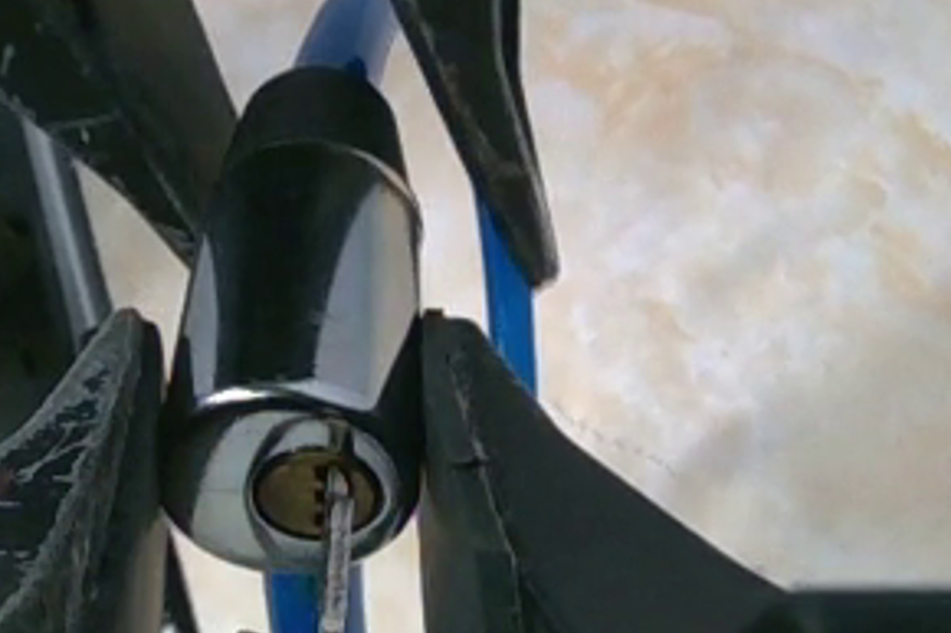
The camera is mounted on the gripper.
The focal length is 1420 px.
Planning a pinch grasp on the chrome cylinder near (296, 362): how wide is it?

22 mm

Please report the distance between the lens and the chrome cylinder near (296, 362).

128 mm

